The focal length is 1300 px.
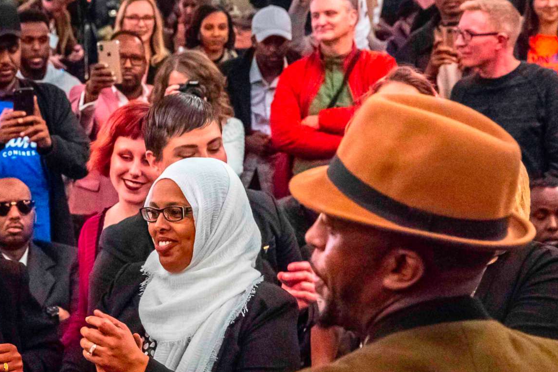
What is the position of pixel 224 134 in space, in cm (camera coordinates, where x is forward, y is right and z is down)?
(411, -17, -16)

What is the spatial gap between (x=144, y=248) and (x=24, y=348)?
0.32 meters

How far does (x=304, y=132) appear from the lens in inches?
167

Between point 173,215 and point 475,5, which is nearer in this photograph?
point 173,215

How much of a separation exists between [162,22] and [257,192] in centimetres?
300

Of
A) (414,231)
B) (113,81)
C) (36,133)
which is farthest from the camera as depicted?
(113,81)

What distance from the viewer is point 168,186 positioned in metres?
2.44

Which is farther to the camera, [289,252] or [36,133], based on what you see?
[36,133]

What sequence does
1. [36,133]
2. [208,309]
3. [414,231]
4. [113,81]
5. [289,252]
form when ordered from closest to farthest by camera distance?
[414,231], [208,309], [289,252], [36,133], [113,81]

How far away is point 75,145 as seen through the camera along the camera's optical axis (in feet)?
13.6

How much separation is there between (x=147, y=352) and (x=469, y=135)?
1154 mm

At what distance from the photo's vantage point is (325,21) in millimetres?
4322

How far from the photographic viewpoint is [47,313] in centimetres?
299

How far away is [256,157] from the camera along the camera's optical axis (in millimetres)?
4841

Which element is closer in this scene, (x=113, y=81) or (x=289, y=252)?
(x=289, y=252)

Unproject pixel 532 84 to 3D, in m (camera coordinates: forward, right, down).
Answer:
(4.17, 0.79, -0.32)

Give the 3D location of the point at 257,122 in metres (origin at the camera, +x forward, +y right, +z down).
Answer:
(5.37, -0.09, -0.26)

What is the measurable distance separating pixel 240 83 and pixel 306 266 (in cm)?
309

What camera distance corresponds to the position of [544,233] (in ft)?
10.6

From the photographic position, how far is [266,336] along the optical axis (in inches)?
92.4

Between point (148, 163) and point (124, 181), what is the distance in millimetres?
112

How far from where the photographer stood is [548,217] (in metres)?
3.28

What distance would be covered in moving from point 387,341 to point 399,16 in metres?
6.36
